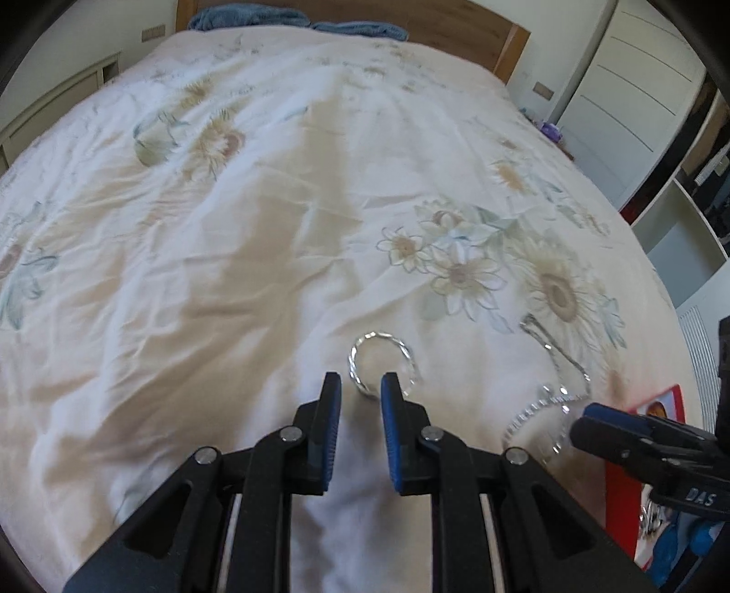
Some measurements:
In the real scene, the spot at (355, 156) and the spot at (224, 207) are separated by six inches, point to point.
Of the spot at (355, 156) and the spot at (231, 356), the camera is farther from the spot at (355, 156).
The real-world distance between the spot at (451, 226) and the spot at (397, 311) is approximately four inches.
From the viewpoint of this photo, the spot at (397, 311) is six inches away.
A string stretched from the spot at (234, 260) to the spot at (231, 356) would measure two inches.
Seen from the camera, of the spot at (209, 249) and the spot at (451, 226) the further one is the spot at (451, 226).
The depth at the spot at (234, 260) is five inches.
In camera coordinates, the spot at (224, 207) has a depth of six inches.
